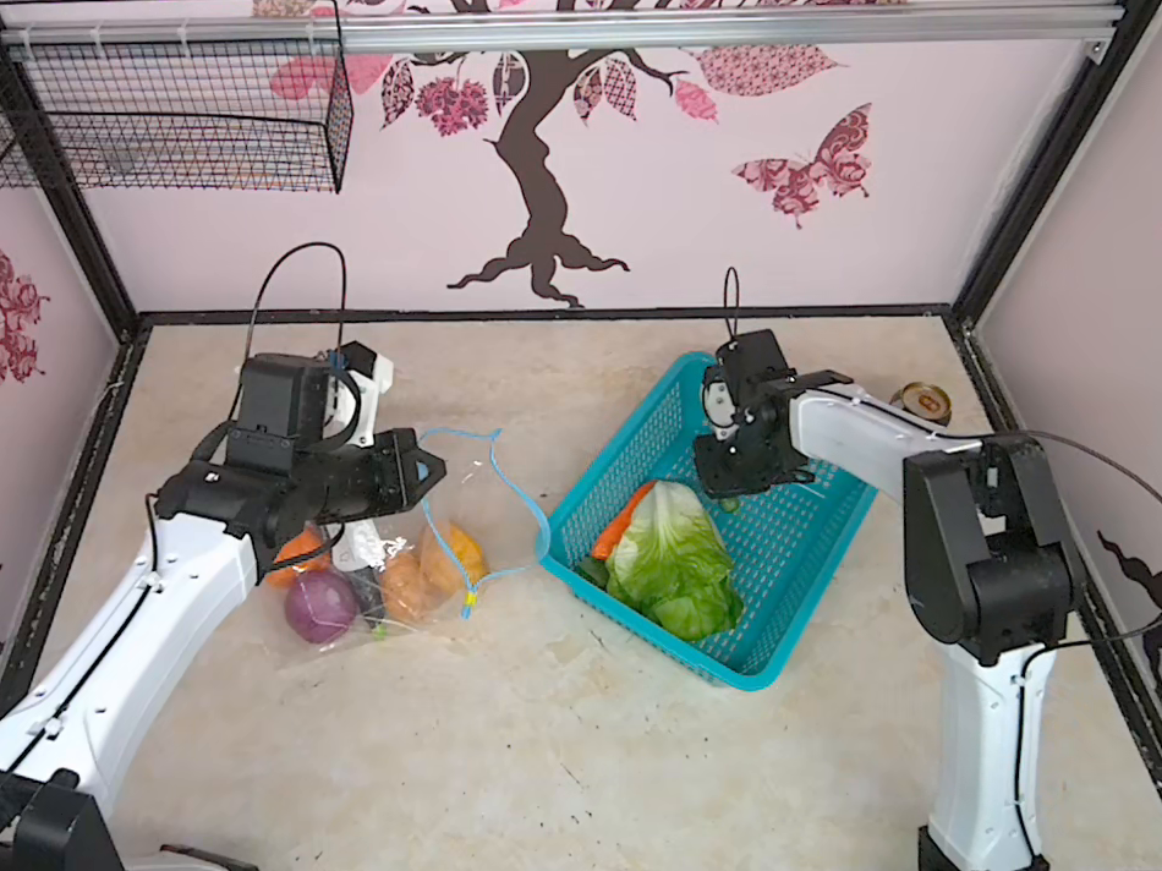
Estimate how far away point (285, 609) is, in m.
0.920
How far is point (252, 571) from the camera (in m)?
0.574
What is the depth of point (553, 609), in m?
0.953
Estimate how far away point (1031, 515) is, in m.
0.584
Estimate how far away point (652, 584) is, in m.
0.889
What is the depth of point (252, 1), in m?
0.933
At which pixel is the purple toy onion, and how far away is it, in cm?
(319, 603), 89.8 cm
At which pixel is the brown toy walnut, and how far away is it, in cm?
(404, 580), 91.4 cm
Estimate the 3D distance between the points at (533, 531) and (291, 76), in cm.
54.7
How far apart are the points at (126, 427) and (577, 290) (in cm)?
62.3
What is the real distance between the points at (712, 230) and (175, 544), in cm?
87.1
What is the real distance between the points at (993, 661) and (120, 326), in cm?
112.5
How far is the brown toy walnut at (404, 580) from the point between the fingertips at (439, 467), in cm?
16.2
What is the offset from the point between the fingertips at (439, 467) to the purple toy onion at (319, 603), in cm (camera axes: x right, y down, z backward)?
-12.8, 14.4, -8.0
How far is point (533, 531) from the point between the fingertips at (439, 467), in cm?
11.9
